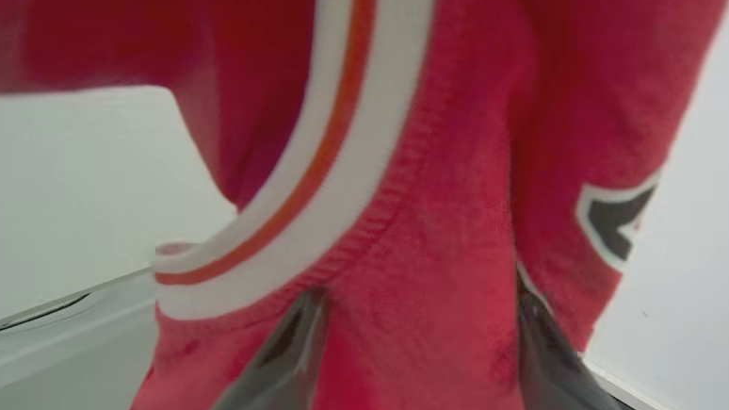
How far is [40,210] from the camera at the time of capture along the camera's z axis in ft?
2.177

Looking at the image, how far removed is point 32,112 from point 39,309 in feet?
0.920

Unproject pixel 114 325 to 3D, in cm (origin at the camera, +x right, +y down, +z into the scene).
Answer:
(-40.5, 19.7, 76.6)

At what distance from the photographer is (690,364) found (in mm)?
536

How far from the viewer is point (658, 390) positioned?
57.8 centimetres

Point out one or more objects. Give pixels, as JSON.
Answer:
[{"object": "hanging red cloth", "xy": [428, 183]}]

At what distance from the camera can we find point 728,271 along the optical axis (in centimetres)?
48.1

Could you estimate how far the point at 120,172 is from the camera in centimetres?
72.2

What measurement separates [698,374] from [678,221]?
213 millimetres

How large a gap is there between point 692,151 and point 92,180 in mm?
780

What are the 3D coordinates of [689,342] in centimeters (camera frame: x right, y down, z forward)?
(42.5, 17.6, 53.2)

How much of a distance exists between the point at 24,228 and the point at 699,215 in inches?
33.78

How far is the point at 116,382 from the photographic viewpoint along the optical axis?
671 mm

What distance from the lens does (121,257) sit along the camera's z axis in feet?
2.482

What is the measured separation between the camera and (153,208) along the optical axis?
0.768 meters
